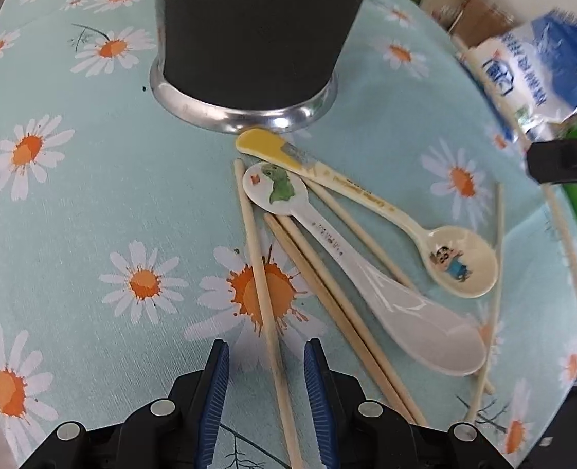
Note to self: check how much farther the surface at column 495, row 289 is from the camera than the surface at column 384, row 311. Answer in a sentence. How much farther the surface at column 495, row 289 is than the surface at column 384, row 311 from the camera: 3.0 cm.
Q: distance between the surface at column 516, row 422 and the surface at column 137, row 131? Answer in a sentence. Going straight from the surface at column 516, row 422 to the surface at column 137, row 131 covers 29.3 cm.
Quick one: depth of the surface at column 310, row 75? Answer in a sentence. From the viewpoint of this photo, the surface at column 310, row 75 is 15.4 cm away.
